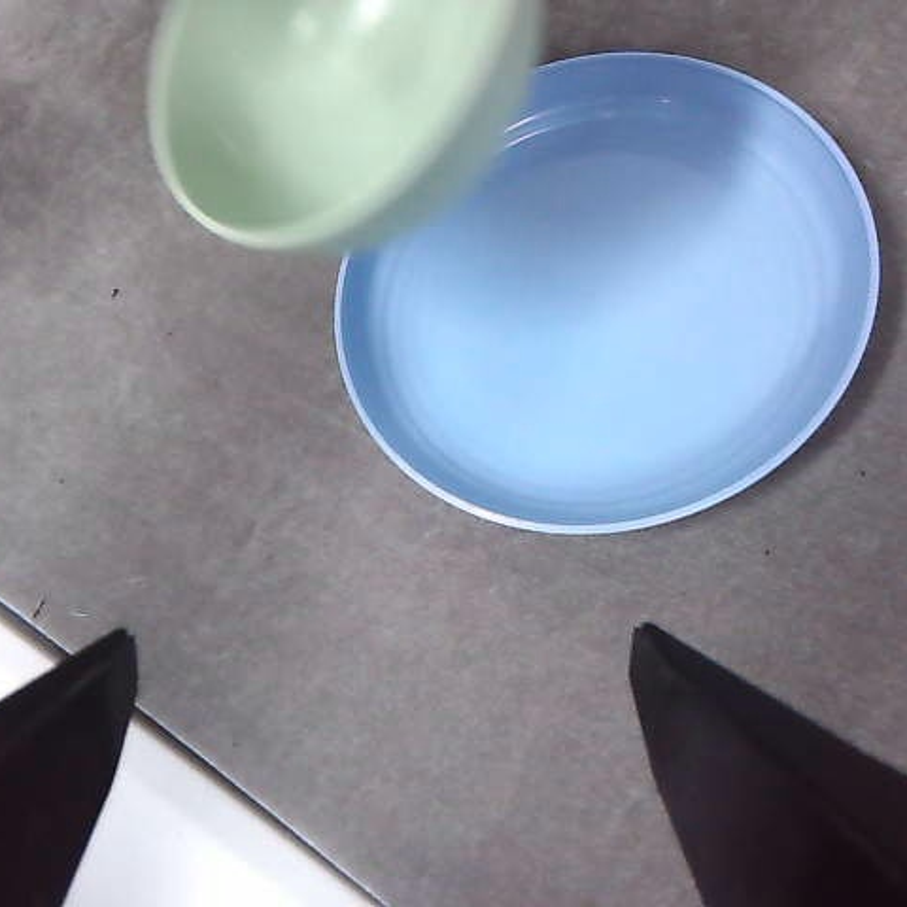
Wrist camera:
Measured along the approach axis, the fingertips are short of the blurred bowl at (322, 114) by 26.7 cm.
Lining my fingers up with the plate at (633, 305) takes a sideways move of 9.8 cm right.
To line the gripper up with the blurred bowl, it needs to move 2.5 cm left.
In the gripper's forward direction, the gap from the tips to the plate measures 22.9 cm.
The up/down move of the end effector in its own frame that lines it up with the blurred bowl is 7.4 cm up.
